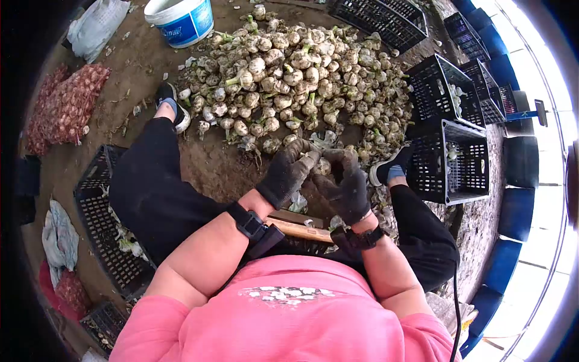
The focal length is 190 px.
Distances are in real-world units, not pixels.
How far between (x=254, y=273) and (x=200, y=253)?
92 millimetres

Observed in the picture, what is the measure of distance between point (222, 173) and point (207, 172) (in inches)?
2.10

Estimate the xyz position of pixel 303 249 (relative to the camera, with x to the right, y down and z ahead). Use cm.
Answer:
(1.3, 16.3, 46.5)

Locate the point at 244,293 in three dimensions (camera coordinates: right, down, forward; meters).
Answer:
(-0.064, 0.127, 0.189)

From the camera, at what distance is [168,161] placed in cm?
34.8

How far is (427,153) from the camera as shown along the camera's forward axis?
0.583 metres

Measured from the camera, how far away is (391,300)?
0.267m

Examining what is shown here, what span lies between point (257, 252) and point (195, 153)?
43.7cm

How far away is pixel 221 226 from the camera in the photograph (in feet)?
0.851

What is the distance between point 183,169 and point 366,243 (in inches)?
23.43

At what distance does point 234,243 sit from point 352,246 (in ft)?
0.735

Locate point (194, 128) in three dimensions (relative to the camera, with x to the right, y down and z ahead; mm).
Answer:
(-354, -200, 539)

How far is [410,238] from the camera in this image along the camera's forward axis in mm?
413

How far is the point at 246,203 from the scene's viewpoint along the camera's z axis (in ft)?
0.904

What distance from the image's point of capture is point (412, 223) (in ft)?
1.411

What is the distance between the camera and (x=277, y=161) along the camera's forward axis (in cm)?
29.2

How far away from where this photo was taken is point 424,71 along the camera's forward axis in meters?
0.533
